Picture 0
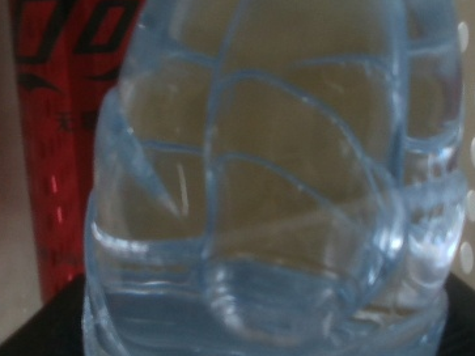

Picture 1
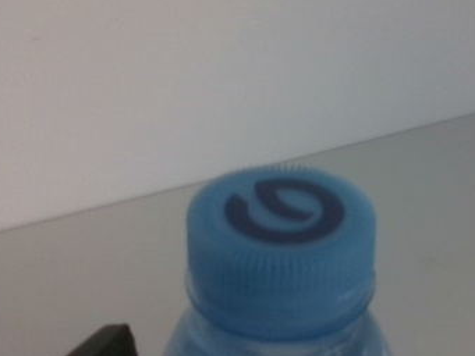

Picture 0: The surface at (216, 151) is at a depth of 8 in.
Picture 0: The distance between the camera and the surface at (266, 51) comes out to 8 in.
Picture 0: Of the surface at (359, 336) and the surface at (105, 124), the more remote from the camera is the surface at (105, 124).
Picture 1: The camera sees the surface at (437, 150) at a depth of 18 in.
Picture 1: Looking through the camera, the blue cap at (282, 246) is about 14 in away.
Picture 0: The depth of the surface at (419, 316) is 4 in.
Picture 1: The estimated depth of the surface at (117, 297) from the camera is 13 in.
